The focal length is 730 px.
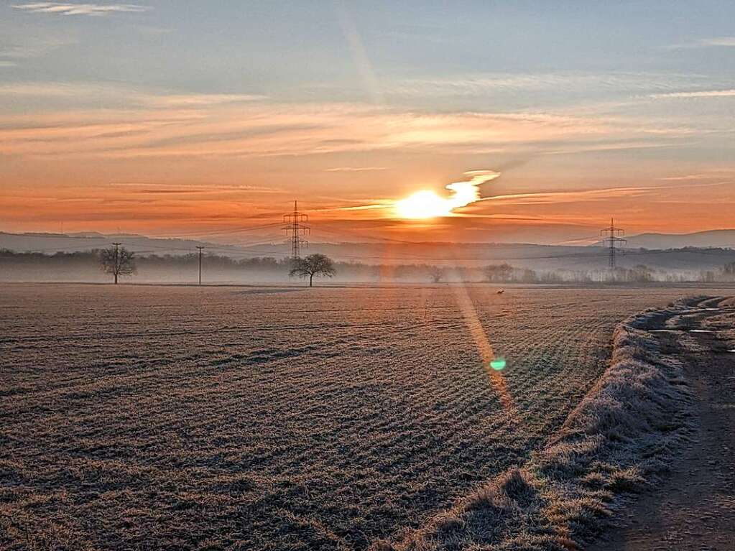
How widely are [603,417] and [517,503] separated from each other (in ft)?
21.4

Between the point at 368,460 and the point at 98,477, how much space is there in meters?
5.14

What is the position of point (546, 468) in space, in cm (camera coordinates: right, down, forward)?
(336, 363, 1366)

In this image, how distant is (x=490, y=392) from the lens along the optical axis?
894 inches

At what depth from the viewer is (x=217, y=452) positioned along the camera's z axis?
604 inches

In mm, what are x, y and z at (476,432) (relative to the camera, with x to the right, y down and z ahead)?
(2588, 3711, 17250)

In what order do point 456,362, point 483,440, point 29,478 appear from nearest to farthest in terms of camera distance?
point 29,478, point 483,440, point 456,362

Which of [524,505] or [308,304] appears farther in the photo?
[308,304]

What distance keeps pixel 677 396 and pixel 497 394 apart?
536 cm

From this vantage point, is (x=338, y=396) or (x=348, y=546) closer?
(x=348, y=546)

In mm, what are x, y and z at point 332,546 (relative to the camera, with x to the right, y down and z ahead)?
(-504, 3877, 10422)

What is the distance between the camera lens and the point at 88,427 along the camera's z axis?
696 inches

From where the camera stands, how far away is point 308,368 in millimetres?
28125

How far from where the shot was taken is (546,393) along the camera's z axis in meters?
22.8

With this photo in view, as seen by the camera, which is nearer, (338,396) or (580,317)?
(338,396)

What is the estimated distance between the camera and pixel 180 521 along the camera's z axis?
11.4 m

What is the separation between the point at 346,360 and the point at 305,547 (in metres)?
20.6

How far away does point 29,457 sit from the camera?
585 inches

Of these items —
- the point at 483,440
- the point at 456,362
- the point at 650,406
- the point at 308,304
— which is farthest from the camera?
the point at 308,304

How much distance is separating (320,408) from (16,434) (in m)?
7.53

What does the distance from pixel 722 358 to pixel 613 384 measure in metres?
11.9

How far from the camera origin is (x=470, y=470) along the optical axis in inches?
552

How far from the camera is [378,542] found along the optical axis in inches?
403
